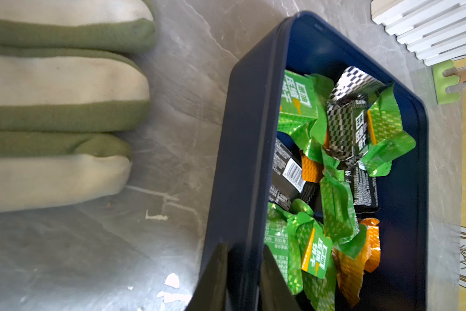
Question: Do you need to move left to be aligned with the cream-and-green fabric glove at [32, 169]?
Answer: yep

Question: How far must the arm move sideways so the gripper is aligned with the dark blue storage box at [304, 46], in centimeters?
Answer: 4.5 cm to the right

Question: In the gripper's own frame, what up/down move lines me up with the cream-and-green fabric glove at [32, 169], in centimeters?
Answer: 4.4 cm up

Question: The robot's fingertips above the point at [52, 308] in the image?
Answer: yep

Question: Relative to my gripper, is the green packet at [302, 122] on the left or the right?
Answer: right

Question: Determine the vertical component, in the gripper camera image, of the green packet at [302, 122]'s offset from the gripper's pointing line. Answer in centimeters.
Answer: 4.3 cm up

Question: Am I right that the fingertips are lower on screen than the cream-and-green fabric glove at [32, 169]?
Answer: yep

